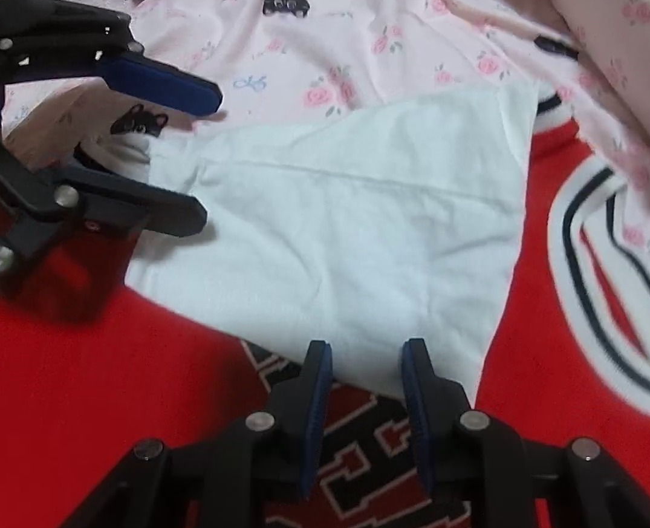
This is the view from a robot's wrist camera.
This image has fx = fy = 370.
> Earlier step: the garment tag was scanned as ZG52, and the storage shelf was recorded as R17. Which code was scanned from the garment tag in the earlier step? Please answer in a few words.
The code ZG52
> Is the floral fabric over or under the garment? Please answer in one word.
Under
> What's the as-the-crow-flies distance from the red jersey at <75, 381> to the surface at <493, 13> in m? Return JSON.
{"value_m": 0.305}
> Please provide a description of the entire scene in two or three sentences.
A red garment with black and white striped trim and dark lettering is spread over pale pink fabric printed with roses and black animal faces. A plain white section of cloth lies across the garment and partly covers the lettering. Black gripper fingers with blue inner pads extend into view from the left and from the bottom.
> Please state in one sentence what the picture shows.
The picture shows black gripper fingers positioned around a red and white garment laid out on pink floral fabric.
